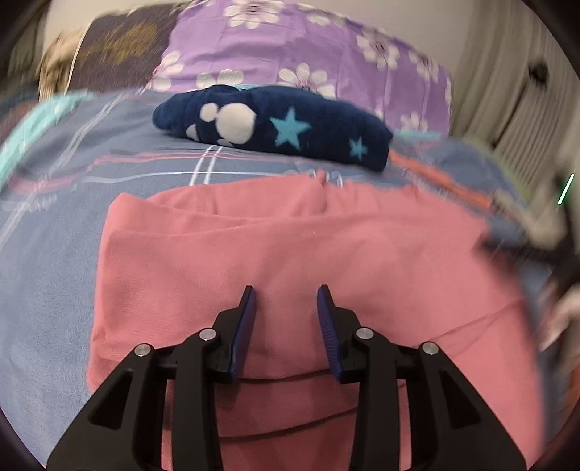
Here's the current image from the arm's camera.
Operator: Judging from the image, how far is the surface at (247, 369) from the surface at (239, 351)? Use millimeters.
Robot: ~27 millimeters
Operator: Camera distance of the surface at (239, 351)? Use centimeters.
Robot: Its depth is about 7 centimeters.
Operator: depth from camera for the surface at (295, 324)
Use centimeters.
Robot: 11 centimeters.
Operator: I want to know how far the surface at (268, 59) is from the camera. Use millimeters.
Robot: About 650 millimeters.
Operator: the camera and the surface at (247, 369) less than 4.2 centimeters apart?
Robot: no
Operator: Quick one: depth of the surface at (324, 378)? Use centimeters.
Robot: Close to 10 centimeters.
